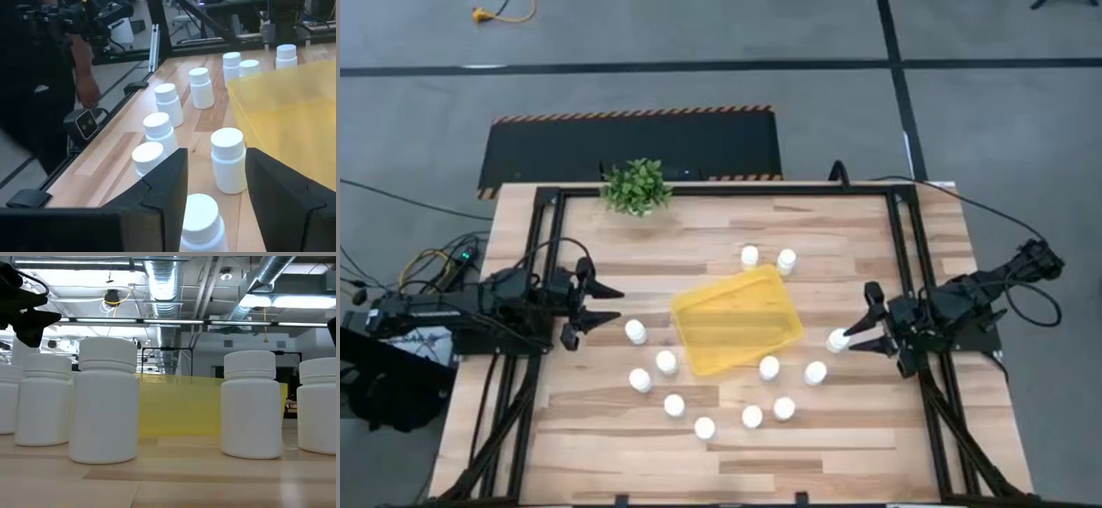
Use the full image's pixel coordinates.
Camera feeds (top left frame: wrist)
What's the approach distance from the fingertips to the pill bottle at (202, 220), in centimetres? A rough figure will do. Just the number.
5
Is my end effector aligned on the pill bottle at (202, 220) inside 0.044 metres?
no
